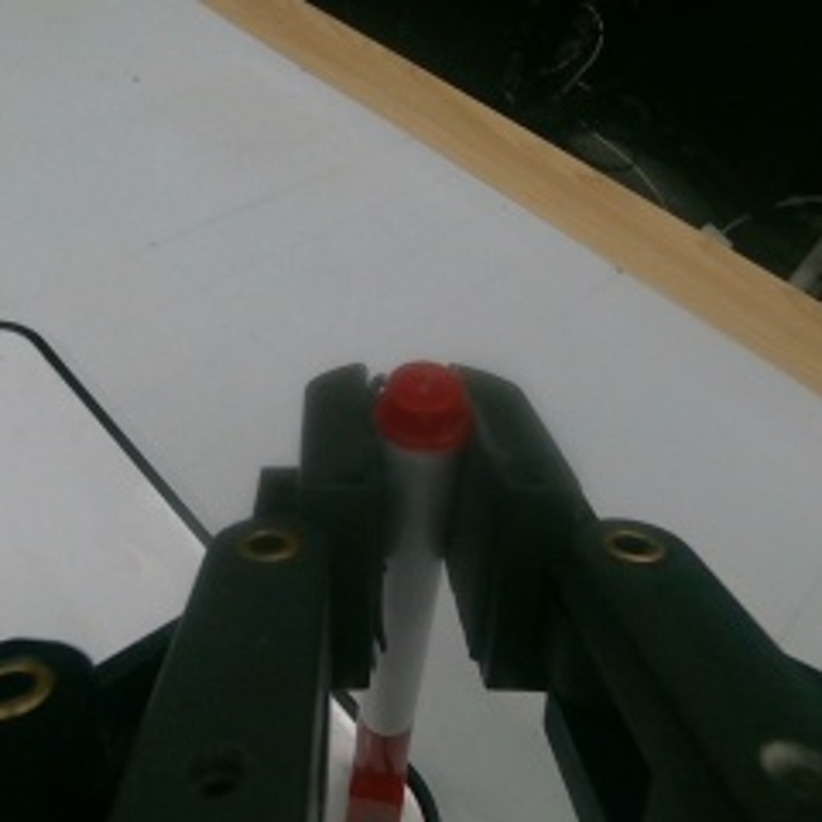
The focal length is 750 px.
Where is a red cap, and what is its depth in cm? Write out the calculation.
Location: (422, 412)
Edges: (378, 407), (467, 407)
Size in pixels = 467 - 378 = 89 px
Real size: about 1.1 cm
Distance = focal length * real size / size in pixels = 750 * 1.1 / 89 = 9.3 cm
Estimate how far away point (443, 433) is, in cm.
8.8
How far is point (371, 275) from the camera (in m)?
0.29
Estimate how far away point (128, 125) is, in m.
0.33
